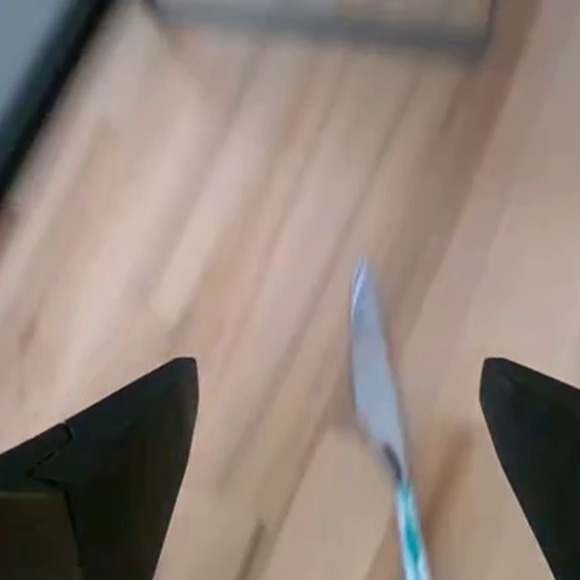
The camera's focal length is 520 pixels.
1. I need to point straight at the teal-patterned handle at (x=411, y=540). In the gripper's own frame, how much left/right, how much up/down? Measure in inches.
1.5 in to the right / 4.7 in down
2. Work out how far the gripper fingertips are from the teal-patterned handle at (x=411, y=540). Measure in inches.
5.7 in
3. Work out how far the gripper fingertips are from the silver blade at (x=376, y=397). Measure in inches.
5.5 in
